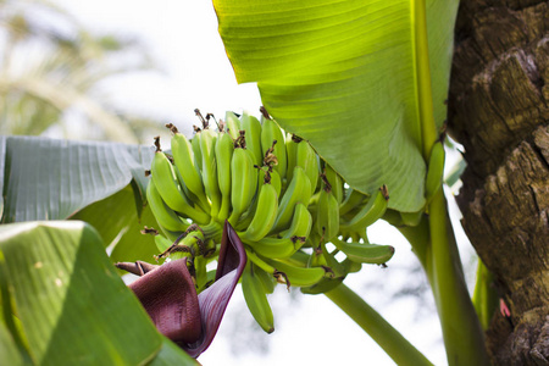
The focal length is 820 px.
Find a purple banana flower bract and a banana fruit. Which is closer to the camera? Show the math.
Purple banana flower bract: pixel (183, 298), depth ≈ 100.3 cm
Banana fruit: pixel (266, 206), depth ≈ 117.9 cm
Compare the depths: 100.3 < 117.9
Closer to the camera: purple banana flower bract
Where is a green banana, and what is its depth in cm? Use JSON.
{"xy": [210, 170], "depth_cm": 126.1}
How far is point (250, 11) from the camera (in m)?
1.209
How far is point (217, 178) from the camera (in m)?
1.266
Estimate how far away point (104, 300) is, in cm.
82.7
